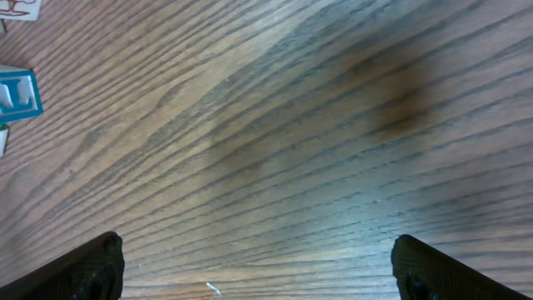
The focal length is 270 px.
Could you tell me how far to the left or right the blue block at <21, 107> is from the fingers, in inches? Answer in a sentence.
Lining my fingers up with the blue block at <21, 107> takes a sideways move of 6.1 in to the left.
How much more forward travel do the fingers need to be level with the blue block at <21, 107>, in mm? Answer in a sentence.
Moving straight along its axis, the tool tip reaches the level of the blue block at <21, 107> after 92 mm.
